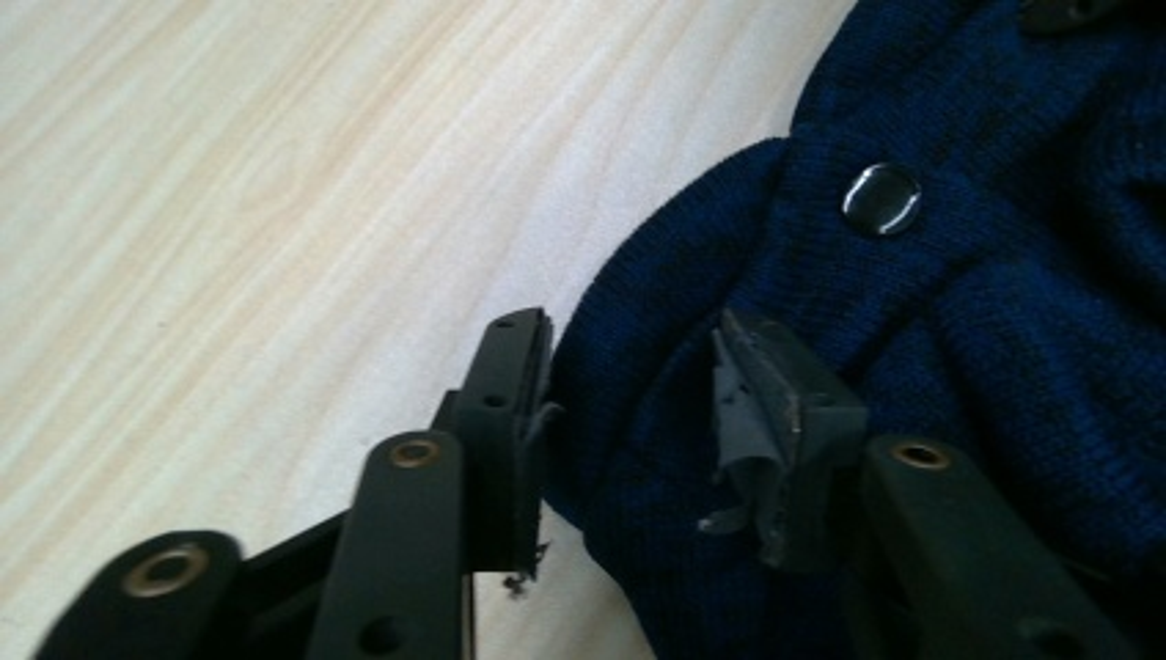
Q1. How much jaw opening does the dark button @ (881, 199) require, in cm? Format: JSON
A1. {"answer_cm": 1.0}

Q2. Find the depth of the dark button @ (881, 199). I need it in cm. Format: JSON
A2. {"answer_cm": 9.6}

